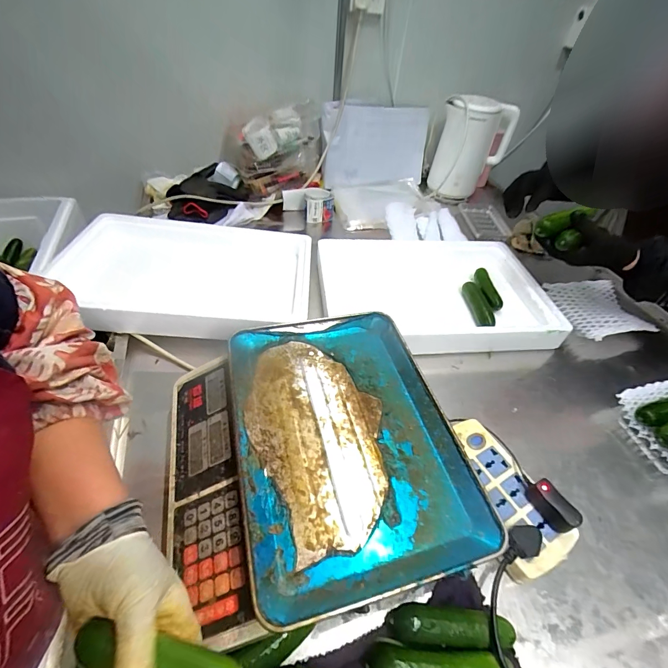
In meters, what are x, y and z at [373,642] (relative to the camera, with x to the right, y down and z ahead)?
(0.039, 0.310, 0.342)

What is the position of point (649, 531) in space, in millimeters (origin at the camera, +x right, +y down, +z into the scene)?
(407, 255, 440)

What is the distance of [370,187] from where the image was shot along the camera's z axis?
3.211 feet

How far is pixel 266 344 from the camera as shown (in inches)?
18.62

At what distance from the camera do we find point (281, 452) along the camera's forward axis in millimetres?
372

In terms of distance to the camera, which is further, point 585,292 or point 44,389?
point 585,292

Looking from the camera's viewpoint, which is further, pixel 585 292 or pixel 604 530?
pixel 585 292

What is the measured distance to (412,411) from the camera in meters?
0.417

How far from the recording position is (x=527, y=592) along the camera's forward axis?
0.390m

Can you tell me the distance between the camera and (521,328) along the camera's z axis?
599mm

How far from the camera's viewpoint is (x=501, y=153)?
1.019 meters

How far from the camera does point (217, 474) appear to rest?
38.7 cm

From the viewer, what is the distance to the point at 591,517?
44.6cm

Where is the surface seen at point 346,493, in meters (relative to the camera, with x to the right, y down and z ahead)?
(0.013, 0.164, 0.349)

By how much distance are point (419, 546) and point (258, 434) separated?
0.198 meters

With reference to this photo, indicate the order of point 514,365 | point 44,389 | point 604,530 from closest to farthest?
point 44,389 < point 604,530 < point 514,365

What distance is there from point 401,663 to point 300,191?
0.877 m

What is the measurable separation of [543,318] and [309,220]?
0.591m

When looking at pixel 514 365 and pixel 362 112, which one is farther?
pixel 362 112

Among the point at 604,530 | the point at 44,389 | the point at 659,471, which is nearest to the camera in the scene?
the point at 44,389

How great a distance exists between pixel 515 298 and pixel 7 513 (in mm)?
768

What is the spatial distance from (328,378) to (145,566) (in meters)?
0.261

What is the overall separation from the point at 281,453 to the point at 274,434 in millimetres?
24
